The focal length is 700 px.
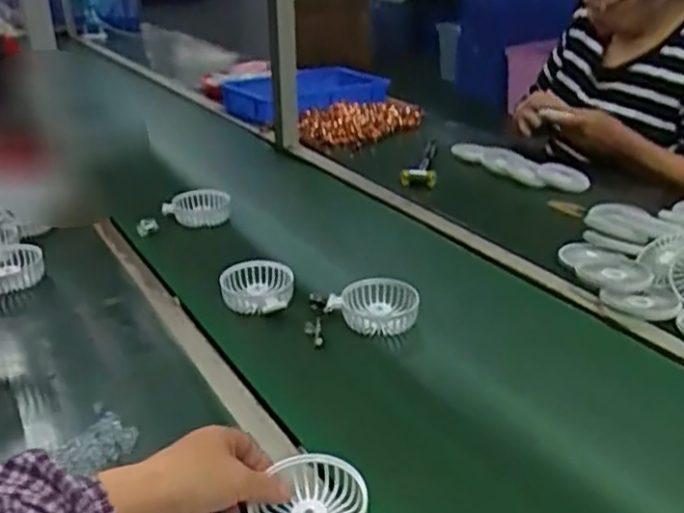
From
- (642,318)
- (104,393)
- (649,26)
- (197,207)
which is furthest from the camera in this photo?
(649,26)

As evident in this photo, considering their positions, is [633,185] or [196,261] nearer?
[196,261]

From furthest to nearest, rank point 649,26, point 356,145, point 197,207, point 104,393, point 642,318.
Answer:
point 356,145
point 649,26
point 197,207
point 642,318
point 104,393

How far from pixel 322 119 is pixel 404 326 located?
0.91m

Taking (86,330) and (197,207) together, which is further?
(197,207)

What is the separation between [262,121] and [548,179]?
2.846 ft

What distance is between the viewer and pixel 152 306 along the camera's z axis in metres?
0.88

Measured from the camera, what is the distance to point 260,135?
179.6cm

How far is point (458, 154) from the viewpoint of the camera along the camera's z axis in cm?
139.2

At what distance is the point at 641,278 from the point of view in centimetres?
89.1

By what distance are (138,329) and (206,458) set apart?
37.3cm

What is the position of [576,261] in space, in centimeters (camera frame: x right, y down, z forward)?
(31.7, 0.7, 94.9)

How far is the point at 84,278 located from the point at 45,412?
0.23m

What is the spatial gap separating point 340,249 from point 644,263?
49.9 centimetres

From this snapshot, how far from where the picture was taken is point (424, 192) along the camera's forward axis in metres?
1.33

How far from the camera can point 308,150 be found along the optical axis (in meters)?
1.55

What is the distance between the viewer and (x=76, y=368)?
0.76m

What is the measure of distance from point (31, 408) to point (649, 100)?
1.20m

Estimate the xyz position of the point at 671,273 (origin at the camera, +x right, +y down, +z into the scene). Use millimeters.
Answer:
(410, 21, 875)

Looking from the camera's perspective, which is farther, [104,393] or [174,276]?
[174,276]

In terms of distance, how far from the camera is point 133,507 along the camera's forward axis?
0.44m

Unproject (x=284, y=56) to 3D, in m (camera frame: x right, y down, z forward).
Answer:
(-0.119, -0.410, 1.427)

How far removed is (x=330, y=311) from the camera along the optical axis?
33.65 inches
